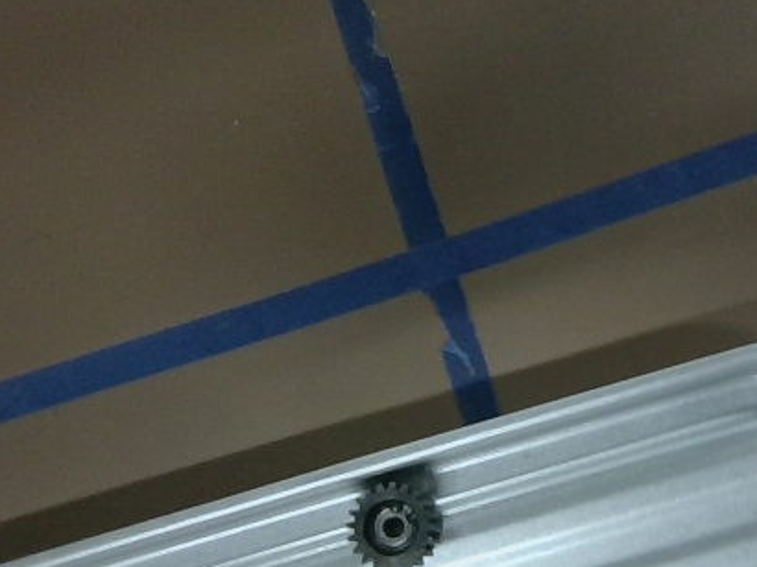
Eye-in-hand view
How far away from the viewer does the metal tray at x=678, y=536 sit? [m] 0.21 meters
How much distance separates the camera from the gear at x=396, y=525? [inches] 8 inches
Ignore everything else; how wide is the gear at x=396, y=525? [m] 0.02 meters
